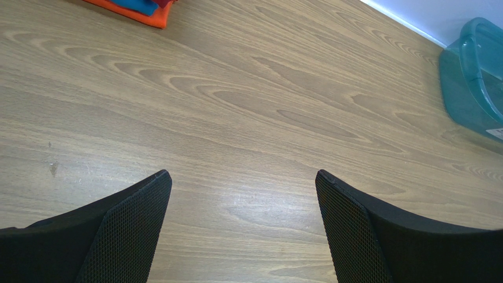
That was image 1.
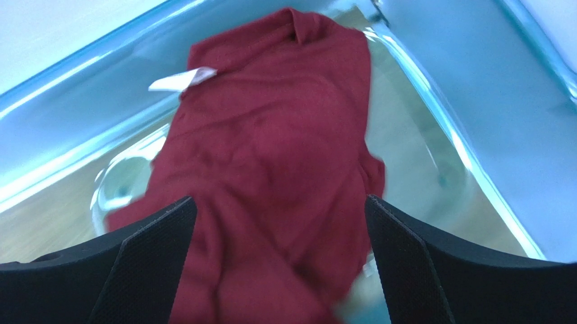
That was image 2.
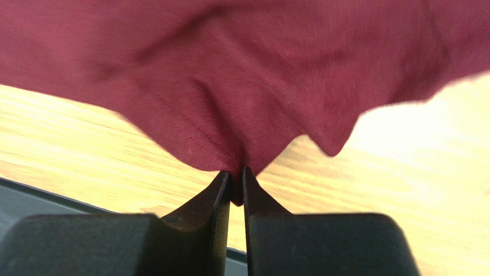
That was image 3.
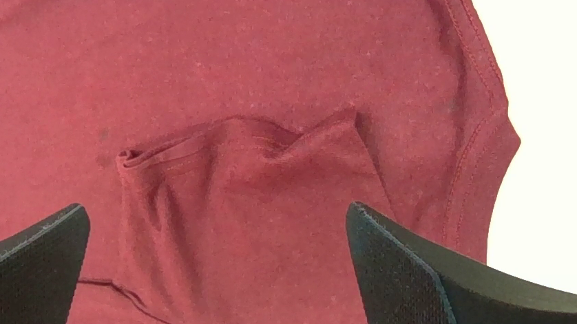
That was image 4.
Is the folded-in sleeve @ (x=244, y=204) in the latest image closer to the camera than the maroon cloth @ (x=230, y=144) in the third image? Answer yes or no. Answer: no
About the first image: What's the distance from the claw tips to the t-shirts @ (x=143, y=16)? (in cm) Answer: roughly 27.0 cm
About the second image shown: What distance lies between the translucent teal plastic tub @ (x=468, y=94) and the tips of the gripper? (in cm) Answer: roughly 17.7 cm
